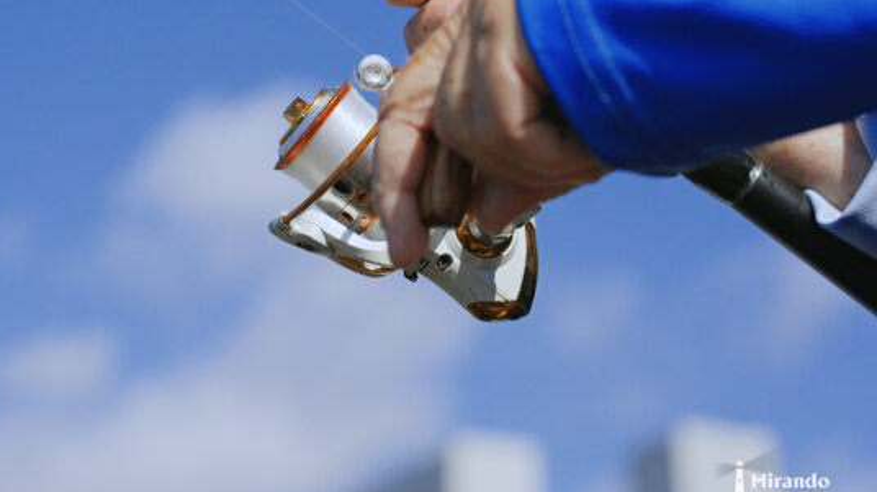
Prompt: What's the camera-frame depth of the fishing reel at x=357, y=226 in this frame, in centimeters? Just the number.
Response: 100.8

